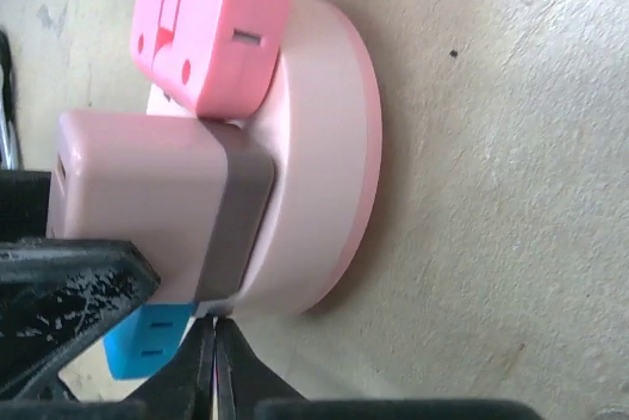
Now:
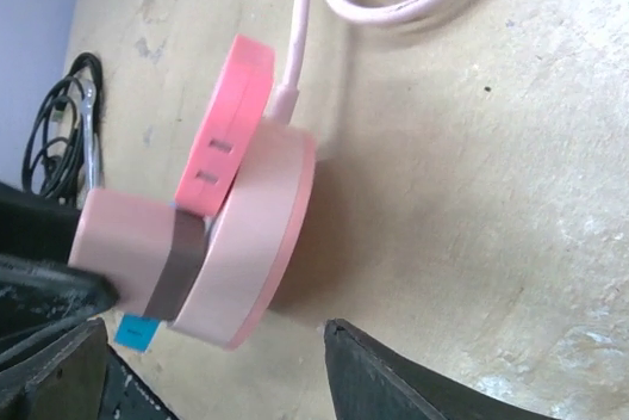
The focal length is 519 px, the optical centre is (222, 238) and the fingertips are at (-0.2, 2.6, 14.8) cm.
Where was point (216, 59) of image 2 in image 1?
[120, 25]
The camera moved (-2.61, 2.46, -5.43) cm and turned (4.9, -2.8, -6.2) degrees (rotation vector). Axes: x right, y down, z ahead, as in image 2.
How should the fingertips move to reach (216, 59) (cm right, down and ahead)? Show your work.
Match in image 1: (120, 25)
Lens distortion: small
Corrected for the turn = (120, 25) rotated by (-4.9, 2.8, 6.2) degrees = (169, 69)
Disparity in x = 169 − 216 = -47 px
Pixels from centre = 169 − 222 = -53 px
Depth = (focal length × move right − pixels from centre × move ahead) ÷ disparity = (519 × (-2.61) − (-53) × (-5.43)) ÷ (-47) = (-1354.59 − 287.79) ÷ (-47) = -1642.38 ÷ (-47) = 34.9 cm
Right of the camera = (x − centre x) × depth ÷ focal length = (216 − 222) × 34.9 ÷ 519 = -0.4 cm
Down from the camera = (y − centre y) × depth ÷ focal length = (59 − 238) × 34.9 ÷ 519 = -12.0 cm
From the fingertips = (right, down, depth) − fingertips = (-0.4, -12.0, 34.9) − (-0.2, 2.6, 14.8) = (-0.2, -14.6, 20.1) cm
Between the fingers? no
